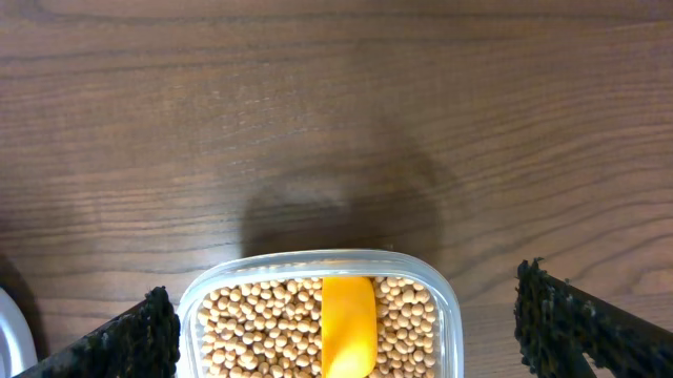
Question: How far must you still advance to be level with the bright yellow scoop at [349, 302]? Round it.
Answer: 7 centimetres.

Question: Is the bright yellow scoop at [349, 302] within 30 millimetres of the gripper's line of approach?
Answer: No.

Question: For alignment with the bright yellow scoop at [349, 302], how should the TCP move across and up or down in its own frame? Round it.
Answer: Right 1 centimetre, then down 7 centimetres.

